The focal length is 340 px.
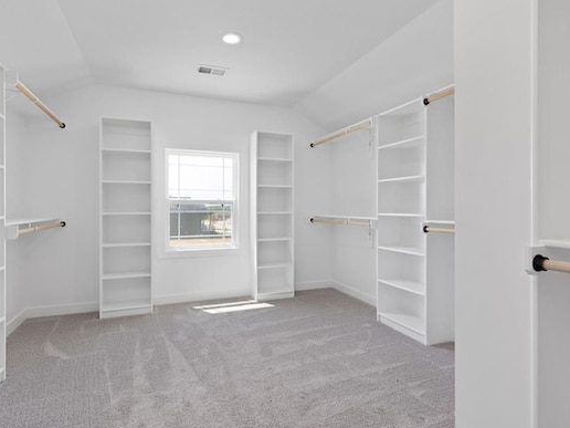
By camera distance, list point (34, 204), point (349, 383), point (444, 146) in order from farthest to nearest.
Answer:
1. point (34, 204)
2. point (444, 146)
3. point (349, 383)

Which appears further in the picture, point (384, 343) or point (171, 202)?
point (171, 202)

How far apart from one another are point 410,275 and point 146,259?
117 inches

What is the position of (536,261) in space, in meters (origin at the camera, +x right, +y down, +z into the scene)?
(0.76, 0.14, 1.07)

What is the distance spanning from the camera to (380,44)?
2943 millimetres

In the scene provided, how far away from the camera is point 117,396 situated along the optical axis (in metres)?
2.12

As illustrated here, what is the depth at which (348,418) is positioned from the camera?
1947 millimetres

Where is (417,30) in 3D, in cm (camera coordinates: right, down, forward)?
(100, -140, 261)

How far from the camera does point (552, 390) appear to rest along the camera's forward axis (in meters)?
1.13

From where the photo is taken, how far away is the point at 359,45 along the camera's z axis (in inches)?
117

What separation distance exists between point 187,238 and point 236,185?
3.12 ft

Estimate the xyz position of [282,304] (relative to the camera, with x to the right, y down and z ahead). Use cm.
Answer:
(-4, 110, 413)

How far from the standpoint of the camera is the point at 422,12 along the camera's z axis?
96.2 inches

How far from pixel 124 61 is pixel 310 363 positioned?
3190 mm

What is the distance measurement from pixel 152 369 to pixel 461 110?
8.30 feet

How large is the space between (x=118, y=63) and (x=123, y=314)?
2.61 m

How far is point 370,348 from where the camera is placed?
2.88 meters

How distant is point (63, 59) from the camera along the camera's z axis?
9.55 ft

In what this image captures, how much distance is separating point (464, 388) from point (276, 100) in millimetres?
3840

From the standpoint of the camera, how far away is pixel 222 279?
4.41 m

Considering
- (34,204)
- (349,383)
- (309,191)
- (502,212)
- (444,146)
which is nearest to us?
(502,212)

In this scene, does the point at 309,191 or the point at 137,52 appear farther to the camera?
the point at 309,191

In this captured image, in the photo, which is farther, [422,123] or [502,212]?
[422,123]
